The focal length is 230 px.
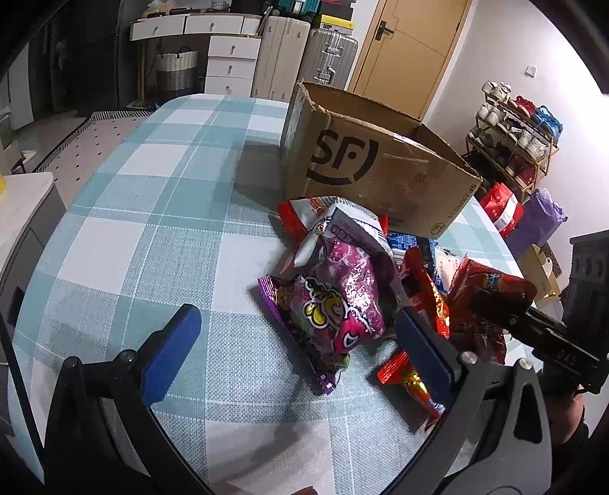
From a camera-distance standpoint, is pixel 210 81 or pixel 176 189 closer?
pixel 176 189

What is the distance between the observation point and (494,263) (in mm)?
340

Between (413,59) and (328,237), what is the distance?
3029mm

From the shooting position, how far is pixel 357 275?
0.526 ft

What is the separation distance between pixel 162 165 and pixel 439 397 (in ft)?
1.212

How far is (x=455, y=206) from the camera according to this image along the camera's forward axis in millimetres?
258

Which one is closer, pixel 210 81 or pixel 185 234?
pixel 185 234

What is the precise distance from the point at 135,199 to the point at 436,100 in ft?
11.118

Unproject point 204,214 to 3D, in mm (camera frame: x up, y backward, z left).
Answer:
(31, -245, 103)

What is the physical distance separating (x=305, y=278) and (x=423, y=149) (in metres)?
0.173

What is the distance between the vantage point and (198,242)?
21.8cm

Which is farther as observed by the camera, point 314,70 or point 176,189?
point 314,70

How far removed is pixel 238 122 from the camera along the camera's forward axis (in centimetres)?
42.0

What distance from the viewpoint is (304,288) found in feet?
0.558

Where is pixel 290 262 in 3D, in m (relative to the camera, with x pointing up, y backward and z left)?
(-0.016, -0.189, 0.005)

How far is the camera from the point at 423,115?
2.487 meters

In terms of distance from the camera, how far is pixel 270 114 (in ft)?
1.600

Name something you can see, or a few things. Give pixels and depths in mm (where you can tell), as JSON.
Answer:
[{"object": "small red wrapper", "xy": [411, 376]}, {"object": "checked cloth", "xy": [152, 228], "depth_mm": 214}, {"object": "purple snack bag", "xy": [335, 300], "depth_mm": 157}]
